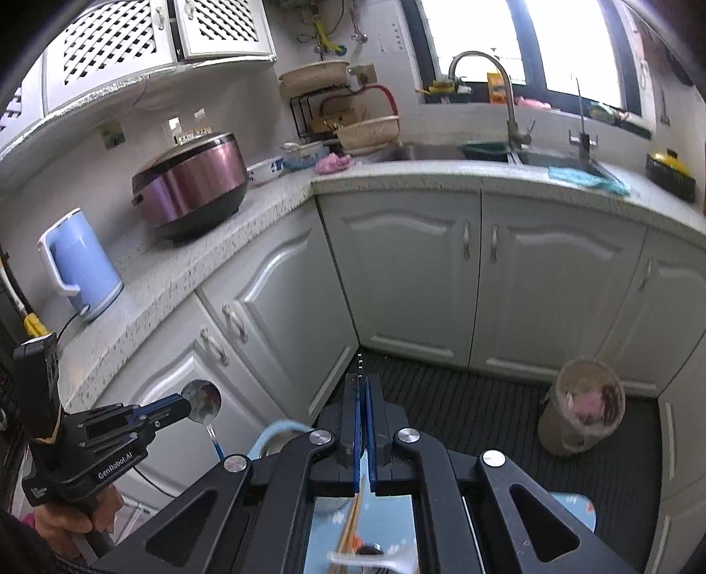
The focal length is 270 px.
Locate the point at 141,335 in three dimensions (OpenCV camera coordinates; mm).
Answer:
(-357, 37, 350)

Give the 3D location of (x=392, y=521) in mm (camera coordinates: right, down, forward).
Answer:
(52, 288, 294)

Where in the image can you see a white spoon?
[375, 561]

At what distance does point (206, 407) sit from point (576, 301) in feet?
2.719

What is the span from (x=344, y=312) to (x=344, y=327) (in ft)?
0.193

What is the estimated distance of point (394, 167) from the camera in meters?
0.605

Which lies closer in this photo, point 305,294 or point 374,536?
point 374,536

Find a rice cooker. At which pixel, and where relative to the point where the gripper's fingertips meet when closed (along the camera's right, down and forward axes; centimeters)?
(194, 181), offset (-34.0, -31.4, 32.3)

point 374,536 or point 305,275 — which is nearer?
point 374,536

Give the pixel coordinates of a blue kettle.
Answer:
[77, 265]

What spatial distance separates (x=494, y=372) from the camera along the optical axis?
2.977ft

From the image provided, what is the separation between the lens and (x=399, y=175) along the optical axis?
1.852 feet

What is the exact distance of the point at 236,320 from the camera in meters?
0.550

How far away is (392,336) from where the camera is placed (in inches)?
40.52

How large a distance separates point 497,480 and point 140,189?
29.30 inches

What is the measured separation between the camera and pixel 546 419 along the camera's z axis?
0.673 metres

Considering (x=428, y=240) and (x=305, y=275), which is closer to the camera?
(x=428, y=240)

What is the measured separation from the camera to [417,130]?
3.049 feet

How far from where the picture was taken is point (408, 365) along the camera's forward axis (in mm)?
1099

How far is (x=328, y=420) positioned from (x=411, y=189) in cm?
62.6
